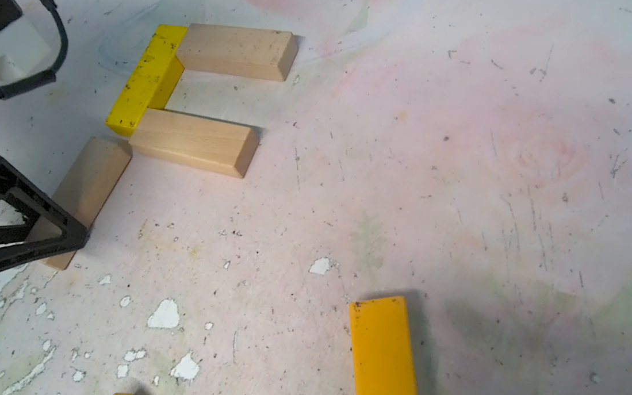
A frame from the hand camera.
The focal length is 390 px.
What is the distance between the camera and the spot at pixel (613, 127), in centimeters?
about 21.6 centimeters
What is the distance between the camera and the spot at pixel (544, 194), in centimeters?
about 20.9 centimeters
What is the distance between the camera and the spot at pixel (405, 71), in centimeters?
about 27.4 centimeters
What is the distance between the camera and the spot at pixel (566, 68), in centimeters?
about 24.2 centimeters
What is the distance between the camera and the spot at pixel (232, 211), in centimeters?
about 26.1 centimeters
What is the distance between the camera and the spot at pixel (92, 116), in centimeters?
about 34.2 centimeters
